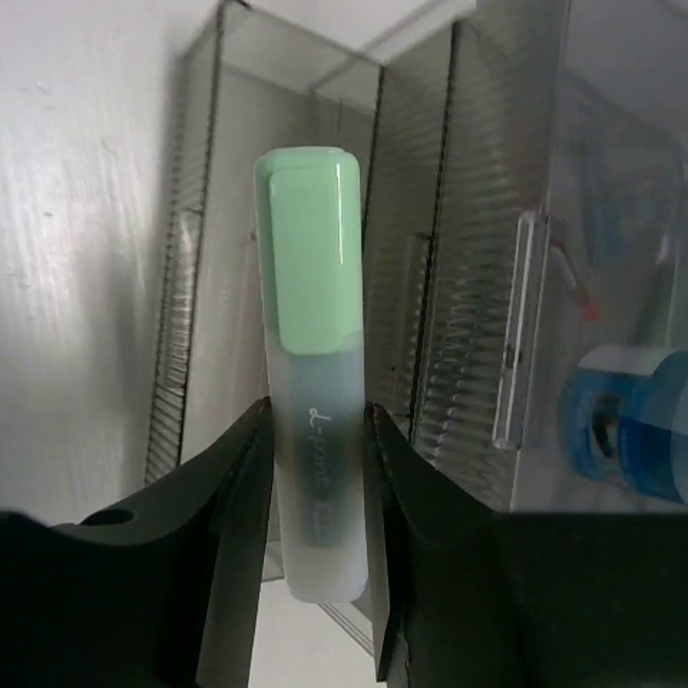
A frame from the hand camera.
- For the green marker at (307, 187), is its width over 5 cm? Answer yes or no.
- no
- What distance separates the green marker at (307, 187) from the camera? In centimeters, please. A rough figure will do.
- approx. 12 cm
